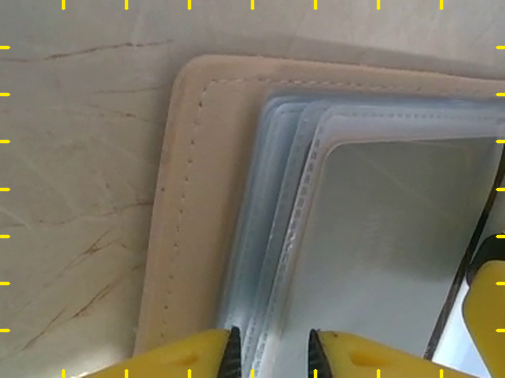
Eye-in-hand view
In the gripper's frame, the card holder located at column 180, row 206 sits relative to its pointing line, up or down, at 1.0 in up.
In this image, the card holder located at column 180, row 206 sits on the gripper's left.
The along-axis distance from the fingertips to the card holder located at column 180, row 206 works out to 0.3 in.
